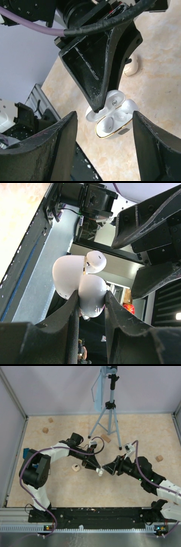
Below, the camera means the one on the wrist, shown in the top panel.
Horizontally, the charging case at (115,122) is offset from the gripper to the right.
